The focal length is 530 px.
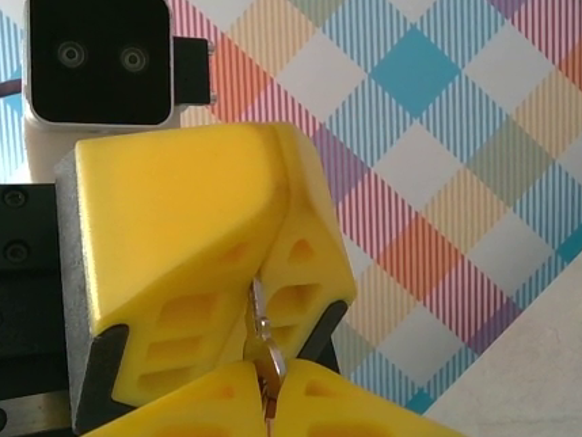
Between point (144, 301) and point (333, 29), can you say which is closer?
point (144, 301)

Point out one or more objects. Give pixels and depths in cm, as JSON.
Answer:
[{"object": "key", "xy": [263, 345], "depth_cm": 9.1}]

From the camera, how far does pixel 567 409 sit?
1.694 ft

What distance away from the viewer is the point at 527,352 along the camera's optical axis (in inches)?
24.38

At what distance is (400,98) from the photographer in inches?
27.56

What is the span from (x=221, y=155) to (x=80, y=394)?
5.1 centimetres

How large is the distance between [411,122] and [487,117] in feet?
0.331

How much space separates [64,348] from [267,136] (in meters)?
0.085

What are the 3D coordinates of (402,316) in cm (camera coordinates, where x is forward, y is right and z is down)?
(74.0, 15.0, 13.3)

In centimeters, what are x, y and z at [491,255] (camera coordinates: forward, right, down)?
(73.6, 26.9, 4.9)

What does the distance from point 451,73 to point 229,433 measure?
700mm

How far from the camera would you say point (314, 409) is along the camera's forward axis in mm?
75

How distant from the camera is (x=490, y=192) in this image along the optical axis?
0.724 meters

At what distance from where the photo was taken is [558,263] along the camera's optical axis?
743 millimetres

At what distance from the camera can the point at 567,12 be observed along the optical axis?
0.698 meters

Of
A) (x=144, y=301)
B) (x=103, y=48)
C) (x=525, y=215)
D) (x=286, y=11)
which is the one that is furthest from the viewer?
(x=525, y=215)

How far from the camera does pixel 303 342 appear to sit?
0.363ft

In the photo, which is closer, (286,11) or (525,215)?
(286,11)
